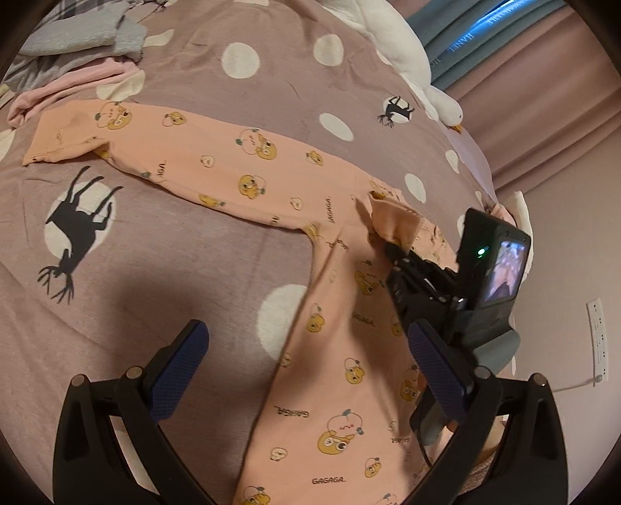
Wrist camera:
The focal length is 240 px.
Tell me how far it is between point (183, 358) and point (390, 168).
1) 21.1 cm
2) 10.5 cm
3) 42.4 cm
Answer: 3)
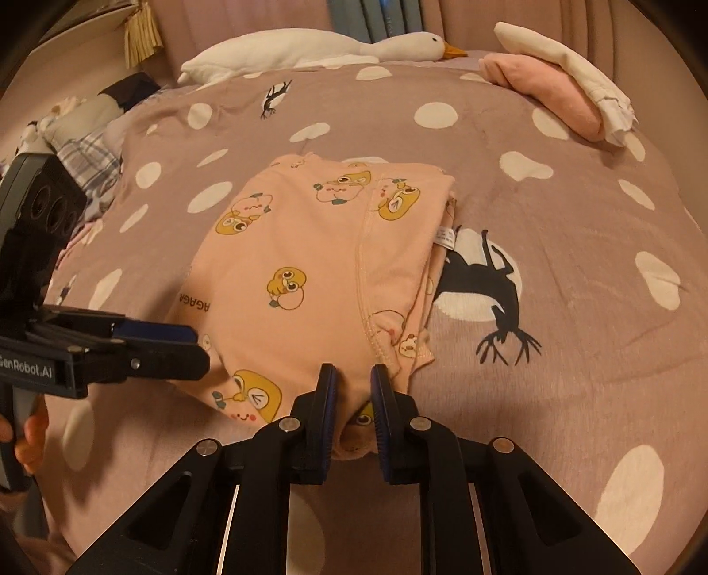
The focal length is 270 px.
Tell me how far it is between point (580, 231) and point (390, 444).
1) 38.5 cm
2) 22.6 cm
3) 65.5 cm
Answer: 2)
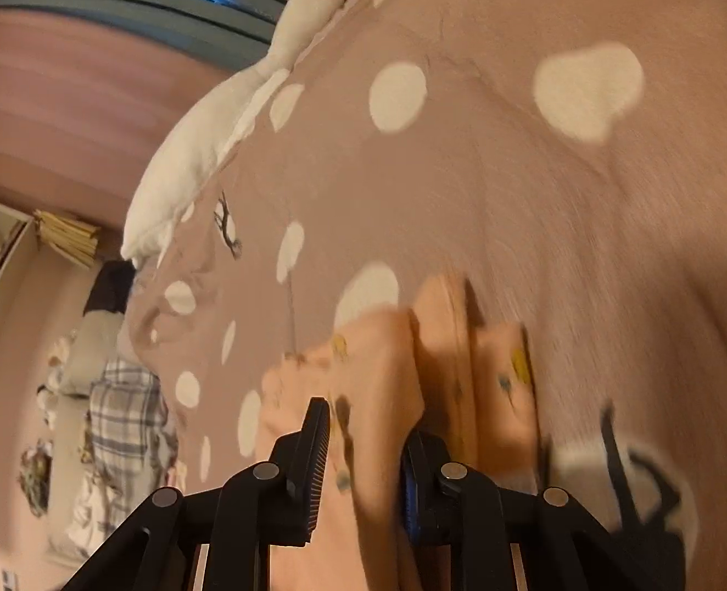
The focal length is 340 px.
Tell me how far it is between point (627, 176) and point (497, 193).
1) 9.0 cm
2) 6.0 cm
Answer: 2)
